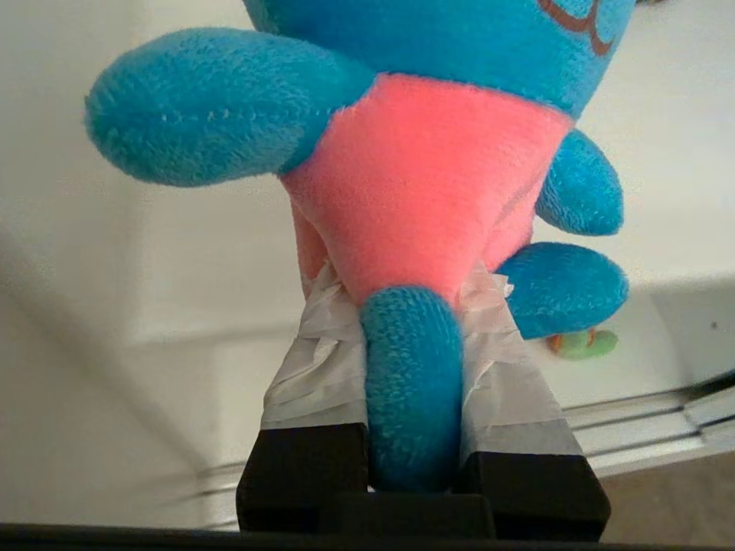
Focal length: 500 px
The spot at 704,76 has a depth from the camera of 502 mm.
From the lens, the spot at 703,115 is about 467 mm away.
The depth of the spot at 717,81 is 500 mm.
The camera sees the spot at 705,527 at a depth of 791 mm.
